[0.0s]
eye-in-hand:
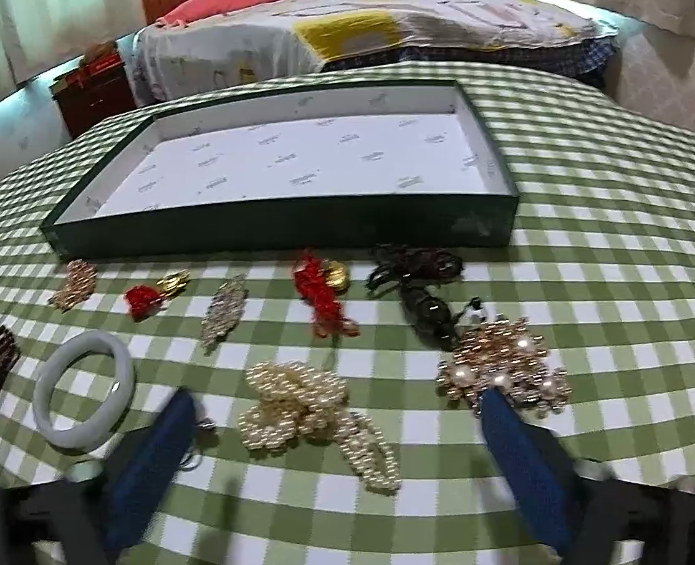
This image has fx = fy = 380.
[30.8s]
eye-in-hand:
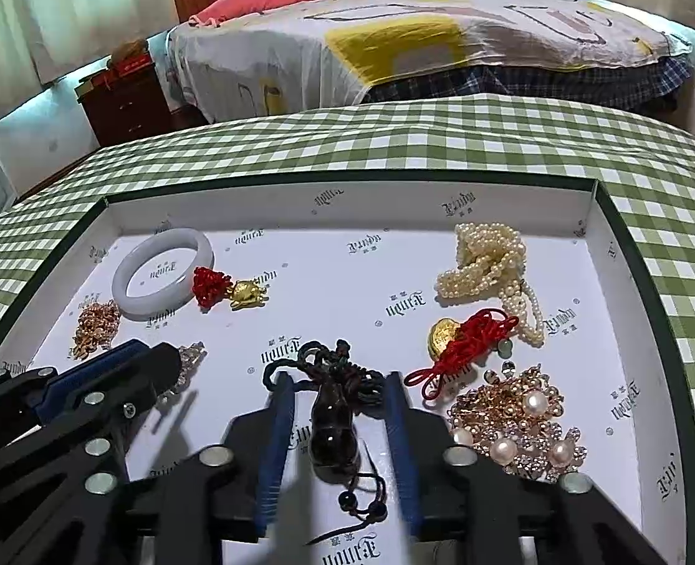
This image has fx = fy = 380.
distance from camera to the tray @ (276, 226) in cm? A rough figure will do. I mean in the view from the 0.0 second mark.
Looks like 21 cm.
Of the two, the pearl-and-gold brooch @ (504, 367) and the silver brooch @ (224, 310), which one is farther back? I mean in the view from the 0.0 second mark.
The silver brooch sits farther back.
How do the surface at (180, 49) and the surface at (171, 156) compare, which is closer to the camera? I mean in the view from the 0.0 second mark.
Pretty sure it's the surface at (171, 156).
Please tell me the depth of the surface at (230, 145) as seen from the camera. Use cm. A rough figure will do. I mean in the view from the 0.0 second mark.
The surface at (230, 145) sits about 34 cm away.
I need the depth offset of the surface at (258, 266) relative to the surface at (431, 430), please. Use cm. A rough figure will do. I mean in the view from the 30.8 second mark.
That's about 12 cm.
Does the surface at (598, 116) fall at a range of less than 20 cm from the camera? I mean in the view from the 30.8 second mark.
no
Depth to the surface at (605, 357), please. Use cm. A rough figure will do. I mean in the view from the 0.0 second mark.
Estimated at 15 cm.
